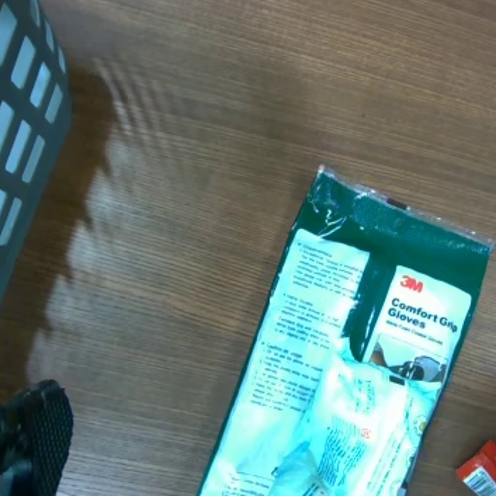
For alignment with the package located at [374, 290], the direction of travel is right.
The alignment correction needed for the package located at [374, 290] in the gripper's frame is 4.3 centimetres to the right and 8.7 centimetres down.
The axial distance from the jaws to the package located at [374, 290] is 18.5 centimetres.
